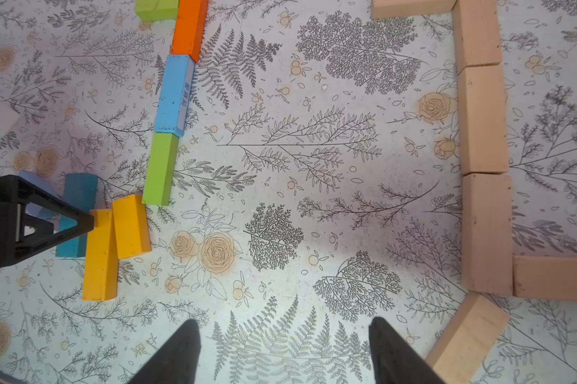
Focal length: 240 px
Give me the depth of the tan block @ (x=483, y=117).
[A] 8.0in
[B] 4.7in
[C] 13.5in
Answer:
A
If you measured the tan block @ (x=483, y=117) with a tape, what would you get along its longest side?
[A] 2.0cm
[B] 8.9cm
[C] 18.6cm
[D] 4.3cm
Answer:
B
